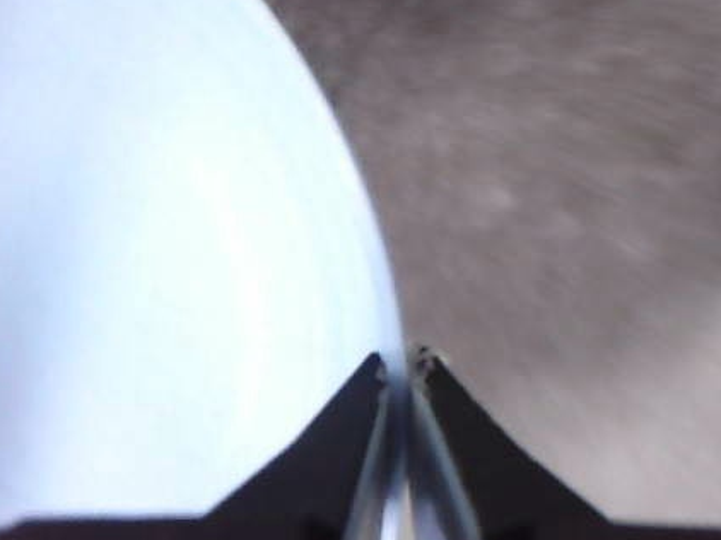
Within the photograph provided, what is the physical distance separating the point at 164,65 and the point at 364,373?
0.094 metres

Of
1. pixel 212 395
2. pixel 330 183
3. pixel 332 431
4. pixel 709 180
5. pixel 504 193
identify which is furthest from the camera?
pixel 504 193

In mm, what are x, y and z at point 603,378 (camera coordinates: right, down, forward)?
(81, 36, 255)

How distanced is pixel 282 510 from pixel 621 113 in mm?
204

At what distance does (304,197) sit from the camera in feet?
0.567

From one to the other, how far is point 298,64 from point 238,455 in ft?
0.305

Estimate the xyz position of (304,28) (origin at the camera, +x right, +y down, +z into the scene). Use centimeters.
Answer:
(-2.1, -9.2, 28.8)

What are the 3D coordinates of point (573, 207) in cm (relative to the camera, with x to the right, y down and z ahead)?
(7.2, -2.1, 25.6)

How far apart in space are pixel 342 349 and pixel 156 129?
67 mm

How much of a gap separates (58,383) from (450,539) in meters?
0.146

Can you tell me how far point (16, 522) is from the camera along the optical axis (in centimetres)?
21.3

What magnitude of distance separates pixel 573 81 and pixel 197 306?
0.147m

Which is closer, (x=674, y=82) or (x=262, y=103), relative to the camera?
(x=262, y=103)

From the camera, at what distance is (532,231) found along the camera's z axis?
0.261 m

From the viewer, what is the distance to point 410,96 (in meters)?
0.274

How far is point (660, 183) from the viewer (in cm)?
24.4

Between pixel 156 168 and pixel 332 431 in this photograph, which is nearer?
pixel 332 431

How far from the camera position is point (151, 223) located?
18.9 cm

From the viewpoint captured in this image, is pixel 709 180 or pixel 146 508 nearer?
pixel 146 508

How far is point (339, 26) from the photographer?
0.929 ft

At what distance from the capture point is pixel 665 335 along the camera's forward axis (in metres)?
0.247

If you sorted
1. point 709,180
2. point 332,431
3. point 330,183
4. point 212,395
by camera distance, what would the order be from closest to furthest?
point 332,431
point 330,183
point 212,395
point 709,180

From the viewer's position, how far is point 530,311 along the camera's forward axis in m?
0.263
